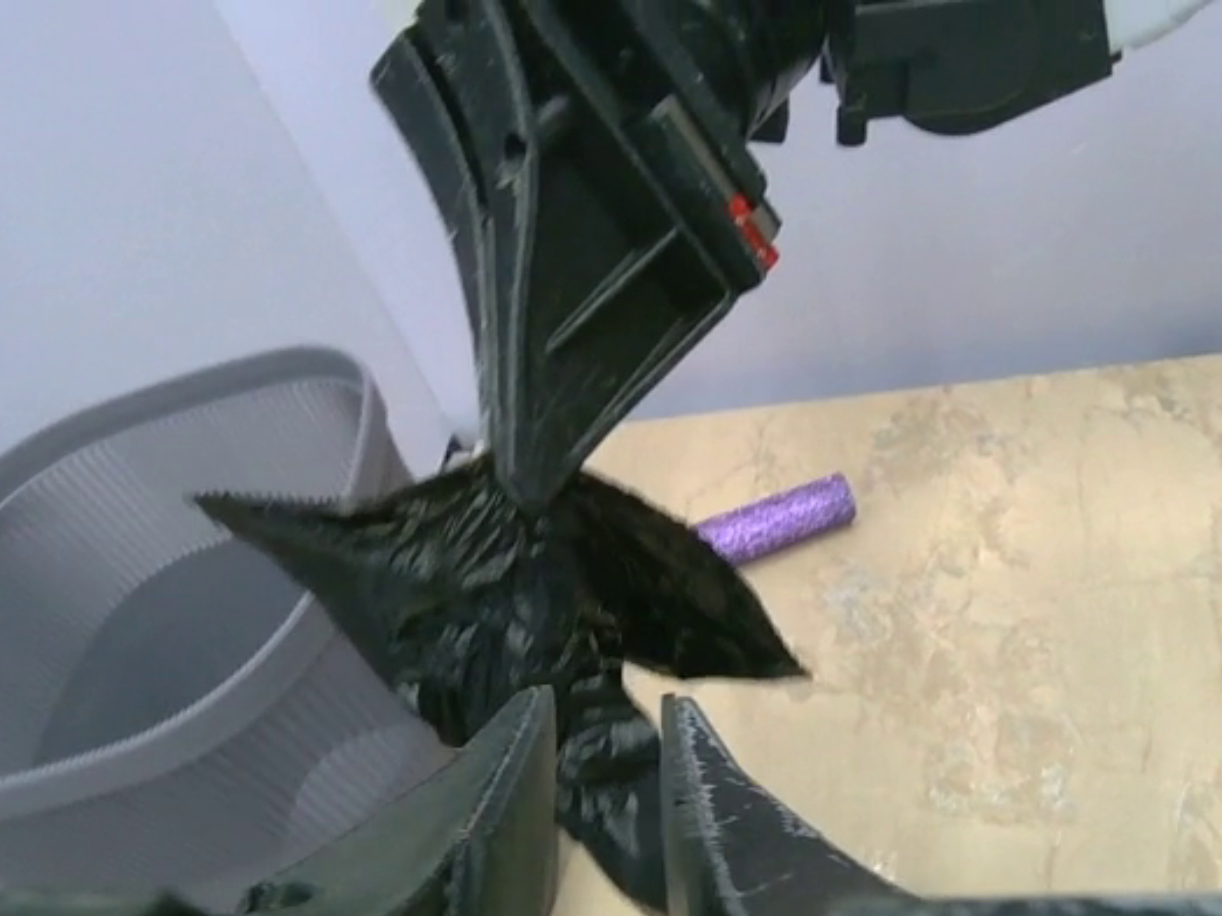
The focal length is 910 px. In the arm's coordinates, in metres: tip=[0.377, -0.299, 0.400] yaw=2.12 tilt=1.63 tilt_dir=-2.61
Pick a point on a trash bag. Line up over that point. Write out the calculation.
Trash bag: pixel (470, 597)
Where the gripper would land: below the image
Error right in the image ~ -0.046 m
Error up in the image ~ 0.065 m
Image right, in the arm's axes = (cos(yaw), sin(yaw)) = (cos(2.12), sin(2.12)) = (-0.522, 0.853)
Image up, in the arm's axes = (-sin(yaw), cos(yaw)) = (-0.853, -0.522)
Move = error right * image right + error up * image up = -0.046 * (-0.522, 0.853) + 0.065 * (-0.853, -0.522) = (-0.031, -0.073) m
Goal = tip + move = (0.377, -0.299) + (-0.031, -0.073) = (0.346, -0.372) m
Distance to move = sqrt((-0.031)**2 + (-0.073)**2) = 0.079 m
Lined up before the move (within 0.02 m)? 0.079 >= 0.02, so no
